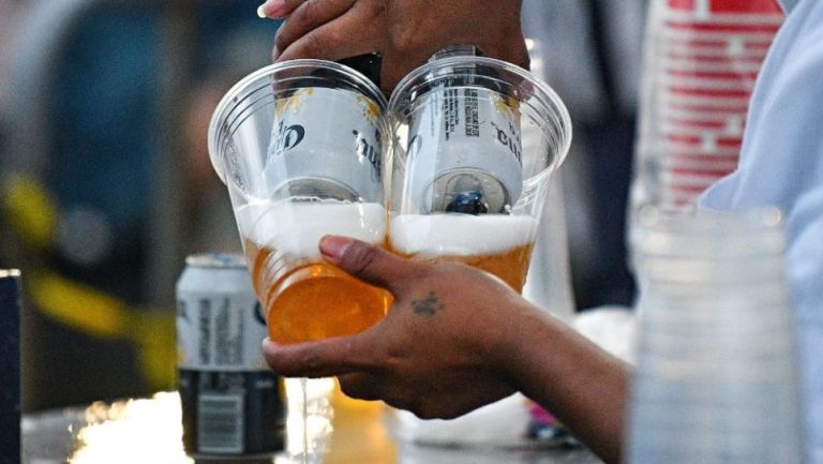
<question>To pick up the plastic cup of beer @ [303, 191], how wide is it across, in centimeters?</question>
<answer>8.0 centimeters</answer>
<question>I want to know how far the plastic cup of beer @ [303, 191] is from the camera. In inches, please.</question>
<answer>48.2 inches</answer>
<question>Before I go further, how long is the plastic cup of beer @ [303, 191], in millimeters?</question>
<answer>145 millimeters</answer>
